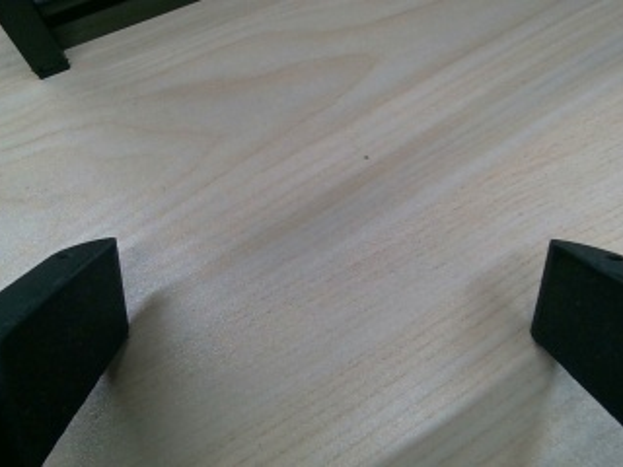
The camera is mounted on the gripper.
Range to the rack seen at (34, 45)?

roughly 20 centimetres

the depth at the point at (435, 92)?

roughly 21 centimetres

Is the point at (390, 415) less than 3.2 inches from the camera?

no

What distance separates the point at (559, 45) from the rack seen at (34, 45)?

roughly 27 centimetres

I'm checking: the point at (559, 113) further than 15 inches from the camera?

no

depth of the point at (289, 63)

roughly 22 centimetres

